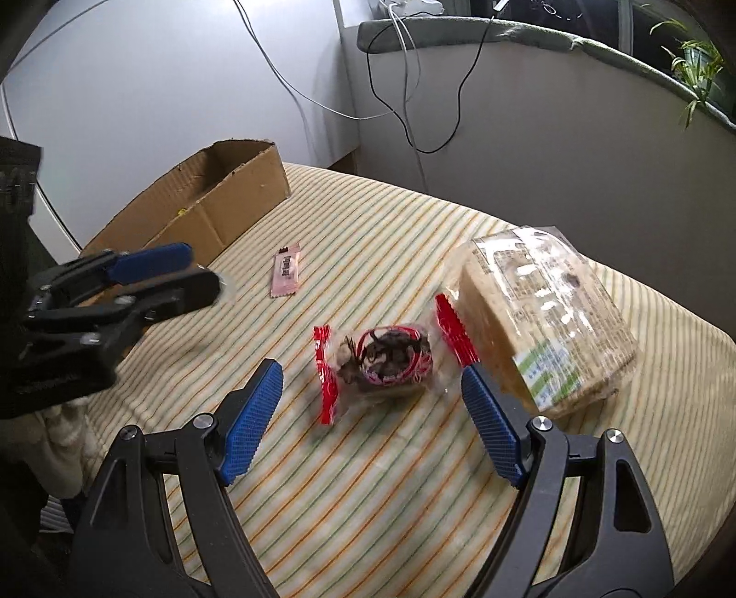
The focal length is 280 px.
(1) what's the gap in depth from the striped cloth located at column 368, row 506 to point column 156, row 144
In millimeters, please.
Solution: 170 millimeters
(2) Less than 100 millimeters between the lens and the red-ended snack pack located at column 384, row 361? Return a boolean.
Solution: False
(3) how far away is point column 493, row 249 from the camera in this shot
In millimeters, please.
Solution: 153 millimeters
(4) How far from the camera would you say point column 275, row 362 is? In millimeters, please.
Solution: 109 millimeters
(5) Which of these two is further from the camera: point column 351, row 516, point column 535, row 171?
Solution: Point column 535, row 171
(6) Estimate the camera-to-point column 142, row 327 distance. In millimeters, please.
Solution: 89 millimeters
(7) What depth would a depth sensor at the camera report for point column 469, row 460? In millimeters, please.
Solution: 119 millimeters
